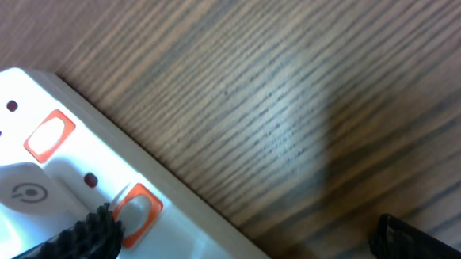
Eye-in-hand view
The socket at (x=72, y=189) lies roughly 76 mm from the fingertips.
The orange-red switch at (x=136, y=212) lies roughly 45 mm from the fingertips.
